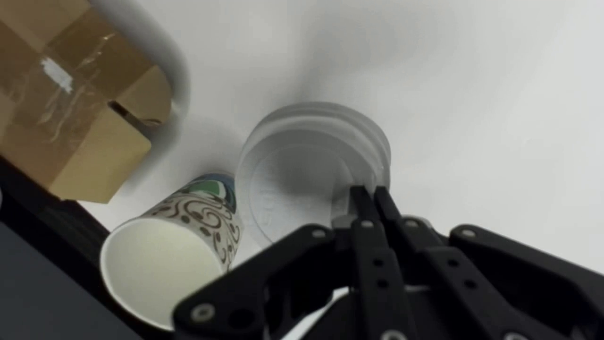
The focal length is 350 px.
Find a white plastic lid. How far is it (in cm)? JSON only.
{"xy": [299, 165], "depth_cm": 16.5}
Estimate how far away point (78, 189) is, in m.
0.284
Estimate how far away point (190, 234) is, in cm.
21.3
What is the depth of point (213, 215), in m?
0.241
